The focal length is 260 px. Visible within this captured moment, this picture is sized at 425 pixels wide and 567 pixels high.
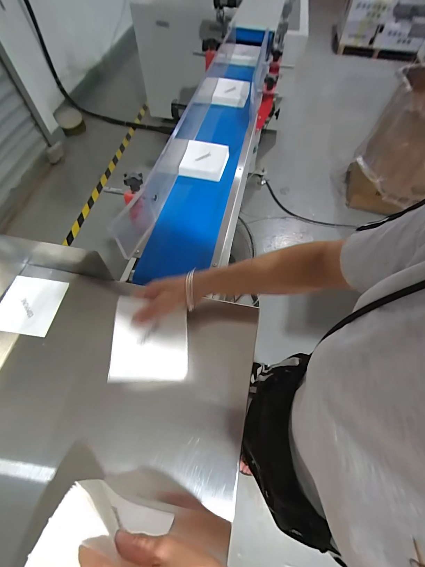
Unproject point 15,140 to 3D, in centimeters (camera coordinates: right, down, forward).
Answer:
(-132.7, -96.6, 174.5)

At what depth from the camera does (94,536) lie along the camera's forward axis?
0.840 feet

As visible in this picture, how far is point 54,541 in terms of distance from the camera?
25.4 cm

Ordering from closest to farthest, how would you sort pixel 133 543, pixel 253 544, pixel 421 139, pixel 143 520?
pixel 133 543 < pixel 143 520 < pixel 253 544 < pixel 421 139

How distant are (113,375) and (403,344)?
14.66 inches

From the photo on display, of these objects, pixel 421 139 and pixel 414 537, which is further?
pixel 421 139

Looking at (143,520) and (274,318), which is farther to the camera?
(274,318)

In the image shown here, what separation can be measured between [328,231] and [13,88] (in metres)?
2.27

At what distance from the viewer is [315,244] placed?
0.42 metres

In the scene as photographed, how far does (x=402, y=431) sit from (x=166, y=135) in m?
2.62

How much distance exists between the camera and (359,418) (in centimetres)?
20.4

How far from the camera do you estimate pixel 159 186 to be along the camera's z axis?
24.60 inches

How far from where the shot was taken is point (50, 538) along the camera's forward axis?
25.5cm

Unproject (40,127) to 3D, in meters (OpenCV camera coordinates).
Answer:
(-1.280, -1.161, 1.926)

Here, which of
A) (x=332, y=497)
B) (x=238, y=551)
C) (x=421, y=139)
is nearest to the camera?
(x=332, y=497)

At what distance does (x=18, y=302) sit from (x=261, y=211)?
1.56 m

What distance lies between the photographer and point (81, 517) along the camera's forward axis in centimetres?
26.2

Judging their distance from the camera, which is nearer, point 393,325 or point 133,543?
point 393,325

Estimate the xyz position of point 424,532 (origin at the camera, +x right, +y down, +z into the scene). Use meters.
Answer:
(0.128, 0.150, 0.156)

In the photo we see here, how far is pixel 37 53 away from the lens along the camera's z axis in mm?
1952

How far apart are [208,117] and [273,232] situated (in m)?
0.90

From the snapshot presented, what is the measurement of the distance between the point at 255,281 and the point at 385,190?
1683 millimetres

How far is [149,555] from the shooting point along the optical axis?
0.24 metres
